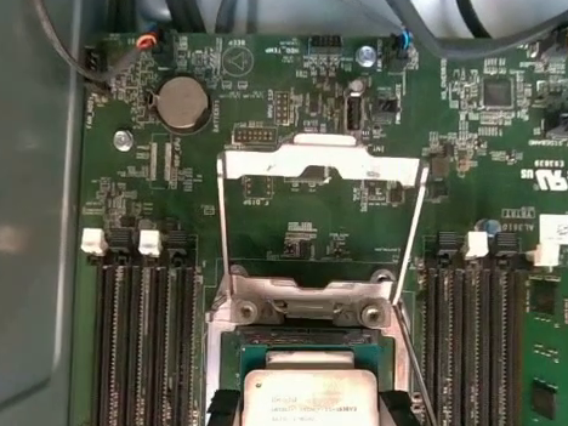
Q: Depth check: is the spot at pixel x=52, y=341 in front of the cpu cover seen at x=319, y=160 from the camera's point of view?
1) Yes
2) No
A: 2) No
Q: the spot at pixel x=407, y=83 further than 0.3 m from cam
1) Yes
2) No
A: 2) No
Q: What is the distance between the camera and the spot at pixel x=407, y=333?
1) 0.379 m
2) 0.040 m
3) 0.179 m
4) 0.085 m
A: 3) 0.179 m
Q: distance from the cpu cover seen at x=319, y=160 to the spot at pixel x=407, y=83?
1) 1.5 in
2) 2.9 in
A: 2) 2.9 in
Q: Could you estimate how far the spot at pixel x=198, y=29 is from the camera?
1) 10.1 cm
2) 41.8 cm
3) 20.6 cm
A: 3) 20.6 cm
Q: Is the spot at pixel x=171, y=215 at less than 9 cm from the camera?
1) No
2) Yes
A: 1) No
